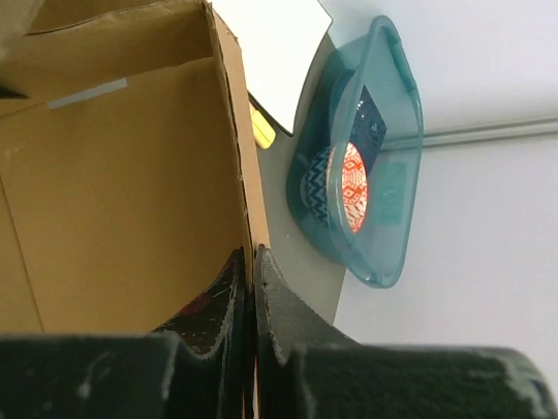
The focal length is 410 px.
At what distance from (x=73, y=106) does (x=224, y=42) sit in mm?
92

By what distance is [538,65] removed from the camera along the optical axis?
1.980 ft

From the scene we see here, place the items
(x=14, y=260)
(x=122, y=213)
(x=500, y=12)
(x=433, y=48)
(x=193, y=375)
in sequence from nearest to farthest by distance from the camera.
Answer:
1. (x=193, y=375)
2. (x=122, y=213)
3. (x=14, y=260)
4. (x=500, y=12)
5. (x=433, y=48)

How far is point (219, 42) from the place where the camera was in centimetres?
12.1

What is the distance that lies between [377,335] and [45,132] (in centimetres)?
54.4

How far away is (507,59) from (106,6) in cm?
64.4

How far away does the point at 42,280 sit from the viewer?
0.672ft

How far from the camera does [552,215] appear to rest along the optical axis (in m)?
0.594

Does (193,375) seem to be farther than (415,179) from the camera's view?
No

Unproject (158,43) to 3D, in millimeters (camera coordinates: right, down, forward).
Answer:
(-42, -58, 139)

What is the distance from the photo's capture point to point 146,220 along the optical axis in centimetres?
18.1

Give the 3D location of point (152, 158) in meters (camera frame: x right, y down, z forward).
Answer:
(-0.055, -0.022, 0.175)

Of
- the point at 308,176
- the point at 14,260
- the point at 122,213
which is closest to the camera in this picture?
the point at 122,213

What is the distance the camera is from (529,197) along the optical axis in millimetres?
625

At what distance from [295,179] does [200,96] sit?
1.169 feet

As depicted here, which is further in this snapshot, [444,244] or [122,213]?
[444,244]

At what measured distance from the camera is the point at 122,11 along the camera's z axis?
0.120 metres

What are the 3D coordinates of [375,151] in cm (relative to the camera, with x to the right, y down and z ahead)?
(15.7, -9.5, 66.6)

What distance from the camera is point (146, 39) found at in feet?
0.442

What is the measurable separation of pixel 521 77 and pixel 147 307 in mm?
666

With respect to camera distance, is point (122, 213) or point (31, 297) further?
point (31, 297)

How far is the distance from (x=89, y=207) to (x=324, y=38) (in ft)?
1.663

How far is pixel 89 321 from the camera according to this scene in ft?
0.657
